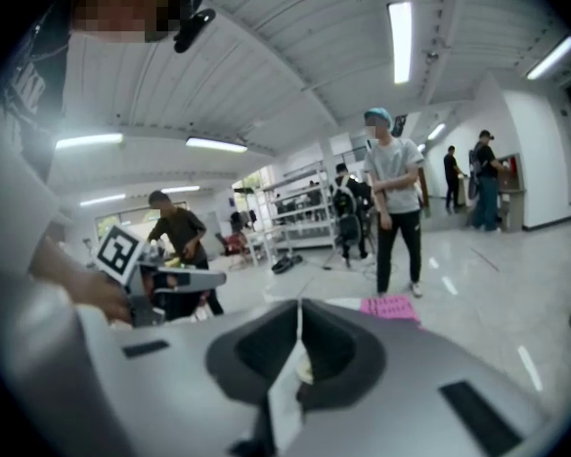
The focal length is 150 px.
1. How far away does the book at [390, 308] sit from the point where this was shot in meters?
0.34
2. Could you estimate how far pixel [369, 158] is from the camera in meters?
1.02
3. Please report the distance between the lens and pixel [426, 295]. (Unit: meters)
0.95
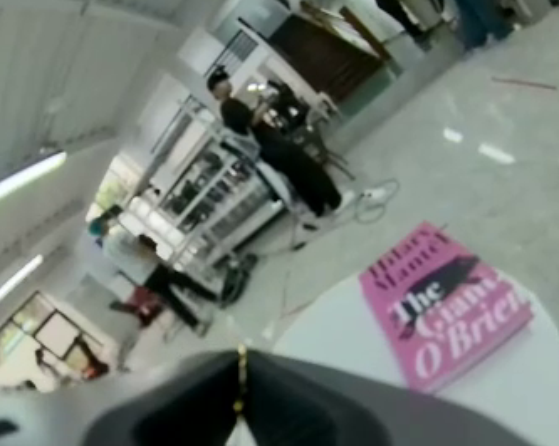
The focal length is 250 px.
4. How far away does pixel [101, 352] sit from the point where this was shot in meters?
4.47
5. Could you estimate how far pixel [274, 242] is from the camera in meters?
2.87
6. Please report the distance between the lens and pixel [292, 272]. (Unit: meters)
2.10
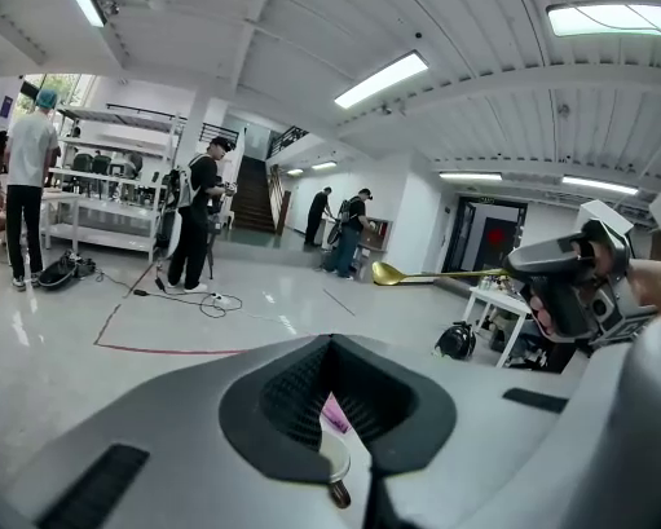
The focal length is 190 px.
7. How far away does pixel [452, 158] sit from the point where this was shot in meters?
3.15
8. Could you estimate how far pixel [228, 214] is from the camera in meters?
4.15
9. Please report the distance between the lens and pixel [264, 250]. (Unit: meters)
3.40
